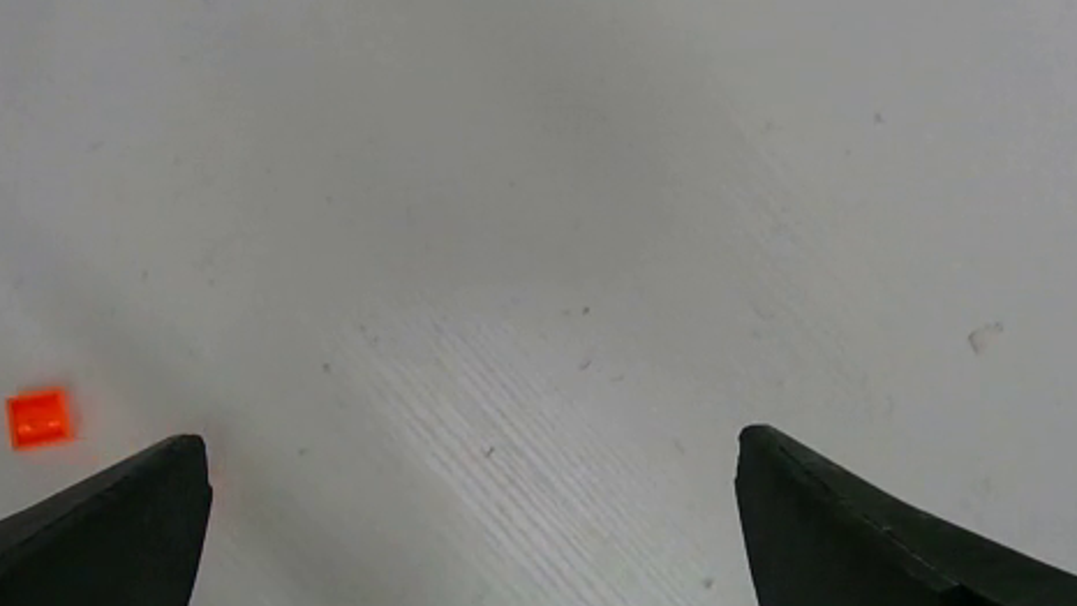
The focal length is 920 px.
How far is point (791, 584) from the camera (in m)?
0.12
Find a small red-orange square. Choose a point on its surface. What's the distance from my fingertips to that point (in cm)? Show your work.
Where the fingertips would meet: at (471, 451), depth ≈ 14.9 cm
Small red-orange square: at (40, 417), depth ≈ 27.0 cm
Ahead = object depth - fingertip depth = 27.0 - 14.9 = 12.1 cm
Right of the fingertips ≈ -13.3 cm
Down from the fingertips ≈ 0.6 cm
Straight-line distance = sqrt(ahead^2 + right^2 + down^2) = sqrt(12.1^2 + (-13.3)^2 + 0.6^2) = 18.0 cm
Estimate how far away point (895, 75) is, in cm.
35.8
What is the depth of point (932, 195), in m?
0.35
